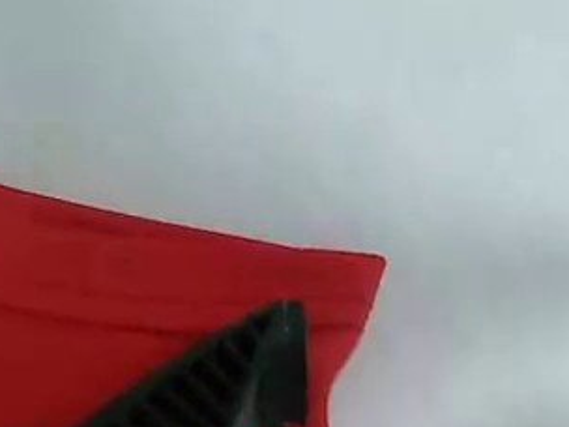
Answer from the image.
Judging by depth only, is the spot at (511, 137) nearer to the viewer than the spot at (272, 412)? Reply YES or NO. NO
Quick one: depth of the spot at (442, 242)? ~6 inches
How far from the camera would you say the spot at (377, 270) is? ~6 inches
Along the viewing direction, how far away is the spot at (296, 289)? ~6 inches
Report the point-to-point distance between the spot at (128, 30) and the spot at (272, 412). ~3 inches
